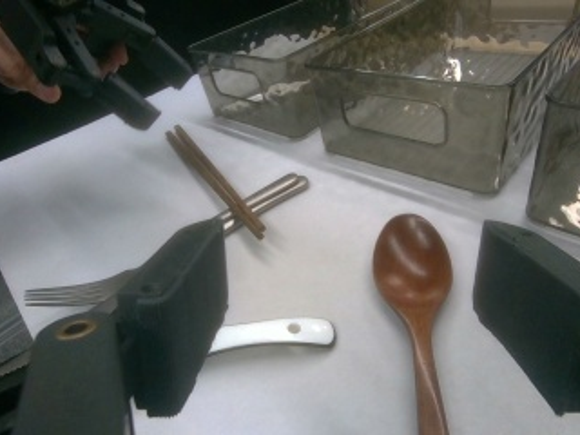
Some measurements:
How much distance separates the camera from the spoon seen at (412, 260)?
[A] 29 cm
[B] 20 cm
[B] 20 cm
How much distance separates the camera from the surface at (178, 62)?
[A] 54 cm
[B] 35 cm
[B] 35 cm
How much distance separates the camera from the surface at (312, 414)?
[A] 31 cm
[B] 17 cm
[B] 17 cm
